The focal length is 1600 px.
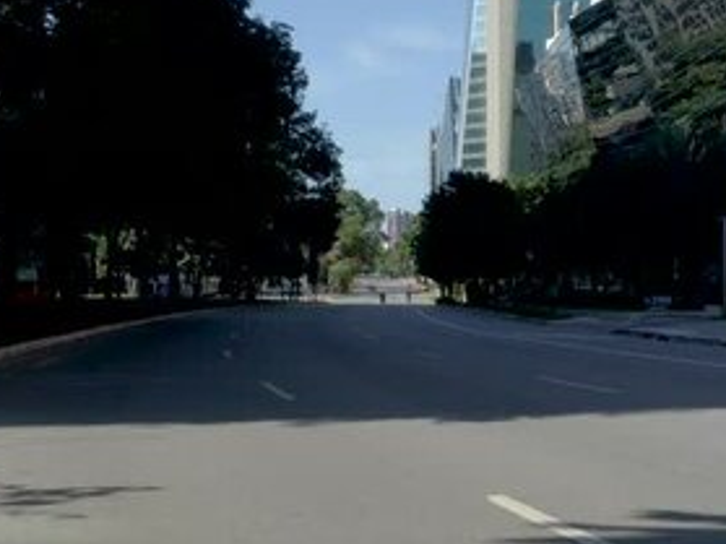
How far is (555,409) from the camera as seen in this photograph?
55.7 ft

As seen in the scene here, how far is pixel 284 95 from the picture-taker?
45956 mm

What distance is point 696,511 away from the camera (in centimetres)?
985

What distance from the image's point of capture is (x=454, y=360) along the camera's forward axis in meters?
27.6

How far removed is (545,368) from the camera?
24.9m

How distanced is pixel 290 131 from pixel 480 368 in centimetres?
3940

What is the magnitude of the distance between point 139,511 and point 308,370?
47.4 feet

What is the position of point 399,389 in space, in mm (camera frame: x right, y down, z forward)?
(467, 1497, 20436)

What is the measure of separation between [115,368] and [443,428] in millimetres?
11073

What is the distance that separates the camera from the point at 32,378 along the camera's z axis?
2299 cm

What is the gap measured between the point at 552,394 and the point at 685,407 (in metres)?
2.26

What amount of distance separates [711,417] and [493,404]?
2658mm

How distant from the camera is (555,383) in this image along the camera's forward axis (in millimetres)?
21099

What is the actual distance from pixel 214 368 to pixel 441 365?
12.0 feet

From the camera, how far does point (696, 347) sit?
3481 centimetres

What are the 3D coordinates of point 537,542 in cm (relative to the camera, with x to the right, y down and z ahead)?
(96, 149, 880)

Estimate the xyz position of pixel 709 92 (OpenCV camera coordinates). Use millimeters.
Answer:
(16983, -8800, 78520)

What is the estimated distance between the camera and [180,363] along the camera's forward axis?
1053 inches
